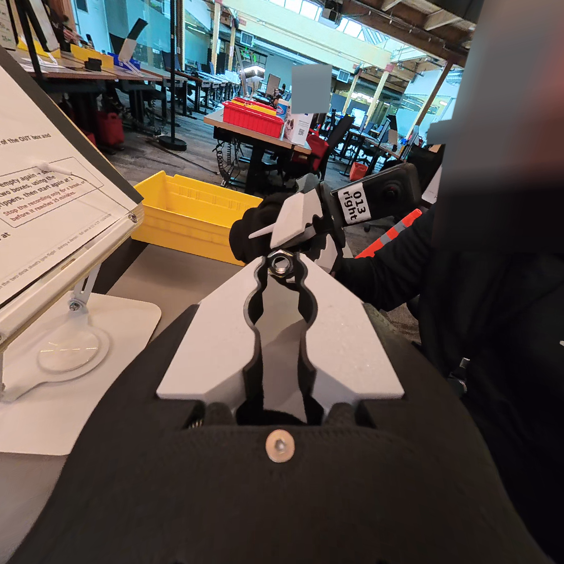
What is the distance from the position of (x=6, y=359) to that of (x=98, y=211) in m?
0.225

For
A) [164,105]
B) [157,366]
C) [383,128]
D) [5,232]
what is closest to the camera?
[157,366]

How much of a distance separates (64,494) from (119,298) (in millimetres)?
442

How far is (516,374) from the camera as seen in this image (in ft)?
0.978

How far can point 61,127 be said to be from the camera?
28.4cm

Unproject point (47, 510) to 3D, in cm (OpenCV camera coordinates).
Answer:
(-4.4, 4.3, 4.4)

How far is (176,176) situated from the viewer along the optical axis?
640 mm

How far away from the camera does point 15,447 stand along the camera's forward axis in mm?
243

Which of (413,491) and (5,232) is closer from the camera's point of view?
(413,491)

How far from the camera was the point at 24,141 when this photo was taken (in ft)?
0.788

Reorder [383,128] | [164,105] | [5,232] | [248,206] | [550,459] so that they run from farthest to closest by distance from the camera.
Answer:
1. [383,128]
2. [164,105]
3. [248,206]
4. [550,459]
5. [5,232]

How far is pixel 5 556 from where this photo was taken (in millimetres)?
197

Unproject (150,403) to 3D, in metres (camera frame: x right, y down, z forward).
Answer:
(-0.034, 0.031, 0.061)

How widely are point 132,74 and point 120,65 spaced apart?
0.399 metres

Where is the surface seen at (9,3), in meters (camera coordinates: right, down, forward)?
(-0.922, -0.944, 0.801)

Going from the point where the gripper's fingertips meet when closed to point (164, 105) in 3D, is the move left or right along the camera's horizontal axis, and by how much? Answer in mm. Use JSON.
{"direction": "left", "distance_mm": 2000}

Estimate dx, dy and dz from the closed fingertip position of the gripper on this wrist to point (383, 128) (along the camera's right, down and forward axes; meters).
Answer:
(1.844, -2.760, 4.136)

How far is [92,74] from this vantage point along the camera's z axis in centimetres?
195.0

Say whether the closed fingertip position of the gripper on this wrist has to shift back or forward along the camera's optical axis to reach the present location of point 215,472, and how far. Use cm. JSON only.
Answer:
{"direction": "back", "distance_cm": 10.6}

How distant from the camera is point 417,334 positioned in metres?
1.751

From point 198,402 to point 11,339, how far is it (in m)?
0.216

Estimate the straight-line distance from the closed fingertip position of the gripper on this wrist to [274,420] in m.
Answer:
0.278

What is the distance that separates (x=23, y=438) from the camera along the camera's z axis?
0.820ft

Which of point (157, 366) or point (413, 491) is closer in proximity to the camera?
point (413, 491)

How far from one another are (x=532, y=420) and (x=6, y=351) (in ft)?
2.159

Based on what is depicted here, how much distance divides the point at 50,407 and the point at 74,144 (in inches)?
12.41
